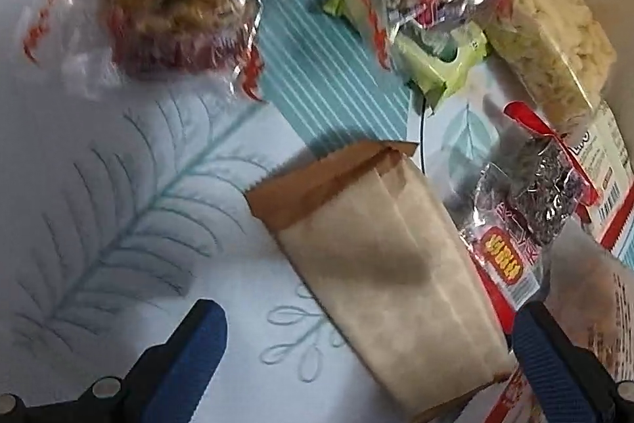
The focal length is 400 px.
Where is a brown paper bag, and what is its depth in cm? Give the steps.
Pixel: (386, 272)
Opposite edges: (324, 312), (459, 236)
Span in the image = √((459 − 324)² + (312 − 236)²) = 155 px
Physical span ≈ 6.0 cm
Distance from the camera = focal length × physical span ÷ span in the image = 400 × 6.0 ÷ 155 = 15.5 cm
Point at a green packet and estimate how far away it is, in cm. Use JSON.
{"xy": [433, 61], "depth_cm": 14.8}
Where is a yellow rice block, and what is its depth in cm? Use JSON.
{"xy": [552, 29], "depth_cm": 14.9}
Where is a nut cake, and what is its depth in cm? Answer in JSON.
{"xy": [184, 15], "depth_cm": 10.5}
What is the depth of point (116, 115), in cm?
12.3
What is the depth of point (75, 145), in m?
0.117
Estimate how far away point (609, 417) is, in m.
0.061
